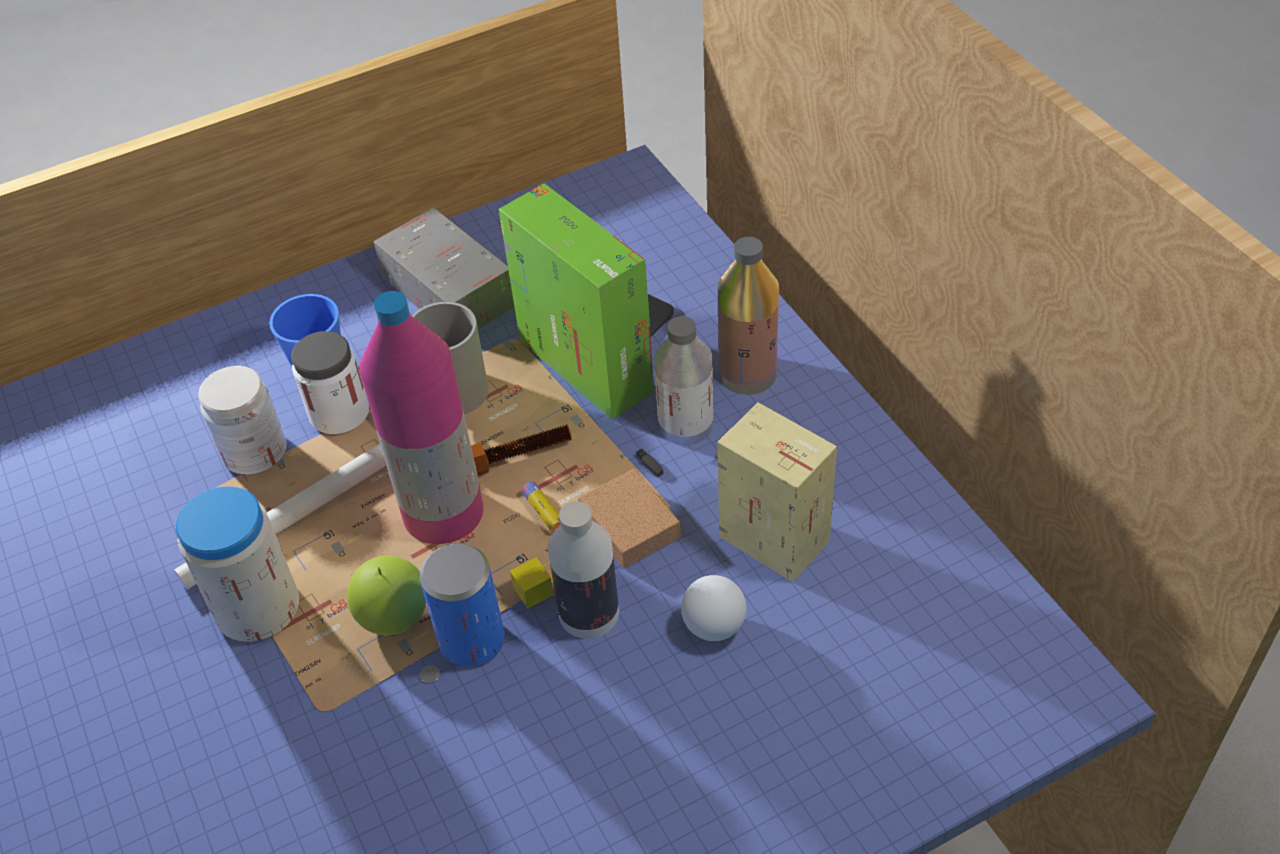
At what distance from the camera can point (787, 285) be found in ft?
6.43

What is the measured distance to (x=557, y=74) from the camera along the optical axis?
6.255ft

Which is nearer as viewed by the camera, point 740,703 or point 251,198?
point 740,703

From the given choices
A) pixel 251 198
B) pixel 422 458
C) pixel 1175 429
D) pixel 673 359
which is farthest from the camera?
pixel 251 198

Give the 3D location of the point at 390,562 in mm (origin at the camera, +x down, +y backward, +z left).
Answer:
(134, -1419, 246)

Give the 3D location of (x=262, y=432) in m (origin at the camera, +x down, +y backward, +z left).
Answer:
(0.006, -1.556, 0.409)

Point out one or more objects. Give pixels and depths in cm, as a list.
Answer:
- plug [650,463]: 156.6 cm
- box [579,299]: 152.0 cm

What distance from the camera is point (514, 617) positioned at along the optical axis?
1454 mm

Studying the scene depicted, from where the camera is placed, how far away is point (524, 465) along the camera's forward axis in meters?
1.58

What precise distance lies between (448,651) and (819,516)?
0.39m

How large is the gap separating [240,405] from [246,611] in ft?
0.78

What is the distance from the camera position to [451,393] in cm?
138.5

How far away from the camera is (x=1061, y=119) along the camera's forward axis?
1.29m

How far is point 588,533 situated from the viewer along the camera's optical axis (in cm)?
133.9

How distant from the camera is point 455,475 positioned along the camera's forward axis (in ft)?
4.77

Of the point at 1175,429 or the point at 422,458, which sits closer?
the point at 1175,429

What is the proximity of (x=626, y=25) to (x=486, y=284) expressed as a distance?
1945 millimetres

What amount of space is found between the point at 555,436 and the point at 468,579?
0.938 feet
